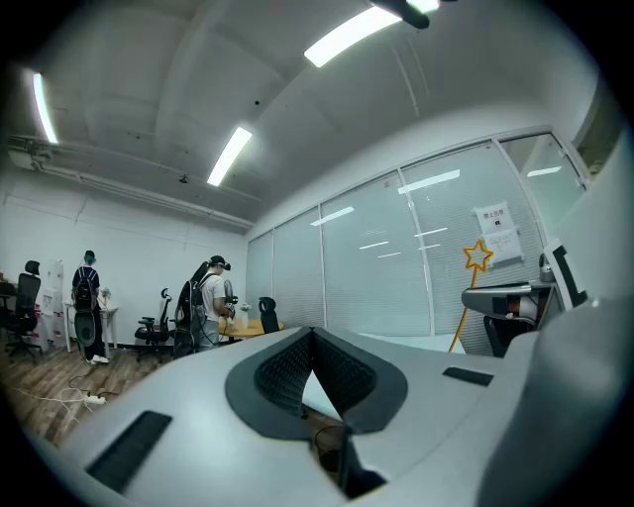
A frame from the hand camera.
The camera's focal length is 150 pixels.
Relative to the camera, the surface at x=222, y=171 sits at a depth of 1.85m.
The camera is separated from the surface at x=193, y=180 by 2.24m.
The surface at x=328, y=148 lies at roughly 2.18m from the camera.
The Euclidean distance from the surface at x=288, y=174 to the surface at x=222, y=171 measures 1.32m.
The distance from the camera to the surface at x=296, y=180 comes out to 2.59m.
The real-world distance between the surface at x=328, y=148 and the surface at x=193, y=180 is approximately 2.58m.
Judging by eye, the surface at x=295, y=252 is 2.29m from the camera.
The distance from the camera to the surface at x=288, y=174 comes out to 2.80m.
